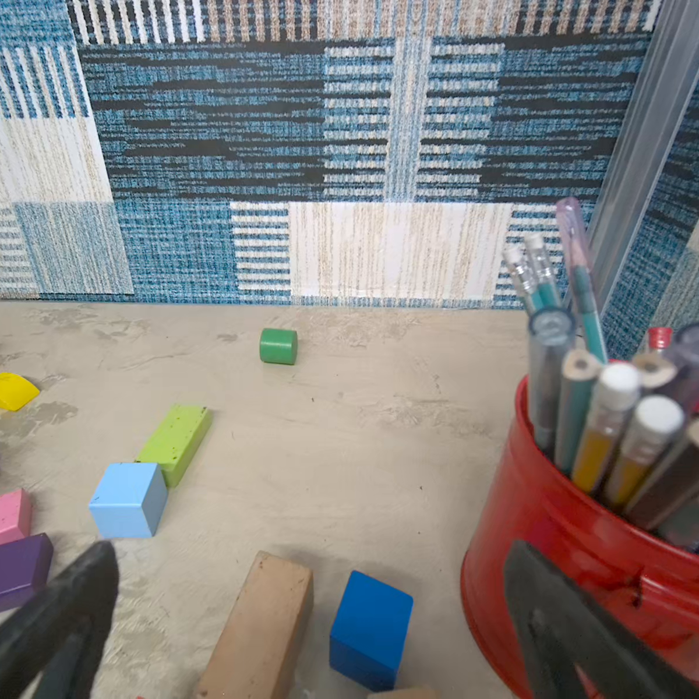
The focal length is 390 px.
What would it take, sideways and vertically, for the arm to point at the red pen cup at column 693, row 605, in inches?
right: 4.0 / down: 0.7
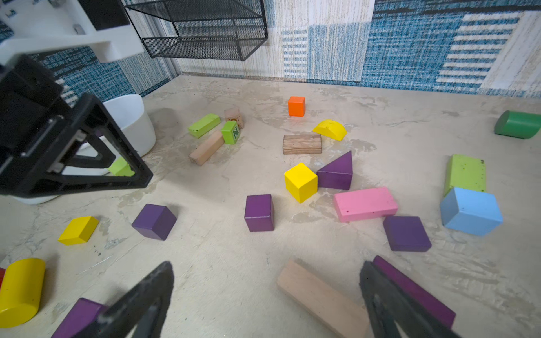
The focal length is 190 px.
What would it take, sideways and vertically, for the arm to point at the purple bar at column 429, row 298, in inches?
right: 5.0 / down: 2.6
